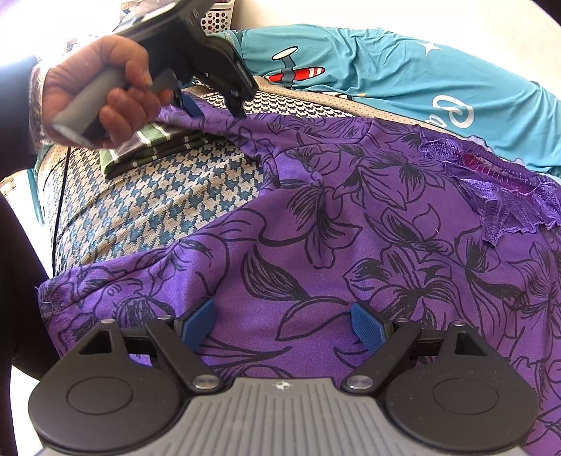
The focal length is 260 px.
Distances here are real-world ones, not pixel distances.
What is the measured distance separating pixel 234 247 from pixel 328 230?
2.92 inches

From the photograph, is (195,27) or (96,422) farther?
(195,27)

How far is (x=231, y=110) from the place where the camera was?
250 millimetres

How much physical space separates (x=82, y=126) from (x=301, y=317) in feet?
0.61

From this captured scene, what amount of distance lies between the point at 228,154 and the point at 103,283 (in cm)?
22.4

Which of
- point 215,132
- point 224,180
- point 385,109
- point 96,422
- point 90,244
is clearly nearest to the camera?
point 96,422

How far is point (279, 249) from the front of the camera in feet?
0.59

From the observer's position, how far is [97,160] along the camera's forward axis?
12.29 inches

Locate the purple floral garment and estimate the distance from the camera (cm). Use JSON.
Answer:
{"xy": [351, 228], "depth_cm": 20.5}

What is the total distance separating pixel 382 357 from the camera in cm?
6.6

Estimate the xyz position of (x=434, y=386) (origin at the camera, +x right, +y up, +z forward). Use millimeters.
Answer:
(37, -35, 48)

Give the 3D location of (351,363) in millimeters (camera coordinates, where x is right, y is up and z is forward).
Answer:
(37, -63, 123)

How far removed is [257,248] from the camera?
17.8 centimetres

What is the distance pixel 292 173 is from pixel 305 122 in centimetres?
15.7

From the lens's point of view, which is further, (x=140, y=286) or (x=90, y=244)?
(x=90, y=244)

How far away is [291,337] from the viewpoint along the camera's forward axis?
0.14 m

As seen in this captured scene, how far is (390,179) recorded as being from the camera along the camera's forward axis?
253mm

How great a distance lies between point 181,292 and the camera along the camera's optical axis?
0.15 m
